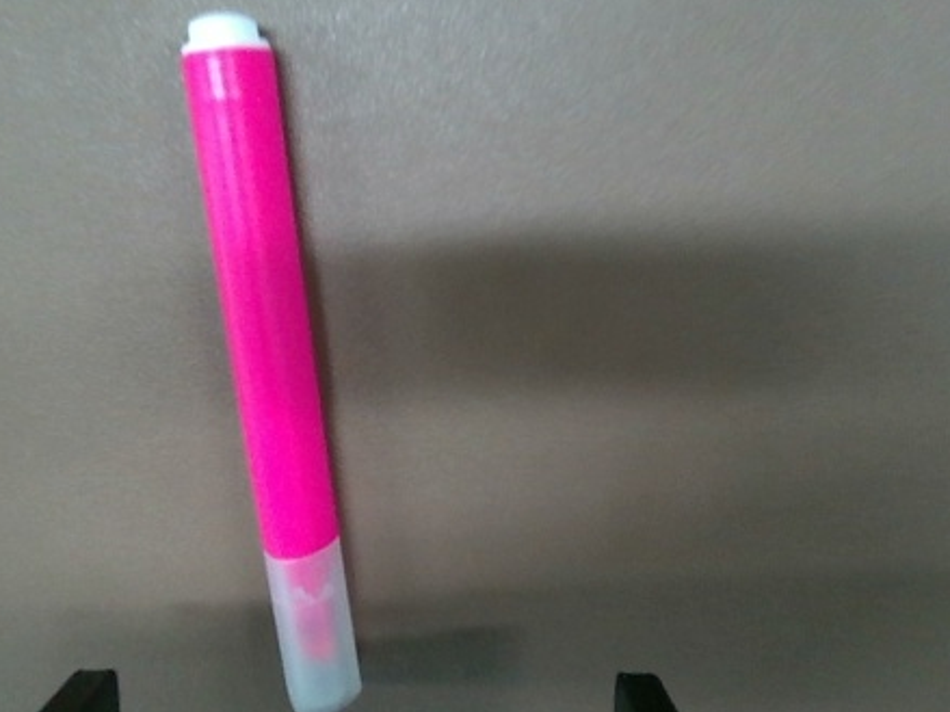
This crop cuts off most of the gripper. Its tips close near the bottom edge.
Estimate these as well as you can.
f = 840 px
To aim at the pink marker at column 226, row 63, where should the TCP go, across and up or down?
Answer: Move 2.2 centimetres left and 11.6 centimetres up to align with the pink marker.
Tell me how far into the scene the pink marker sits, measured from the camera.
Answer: About 14.0 centimetres from the camera.
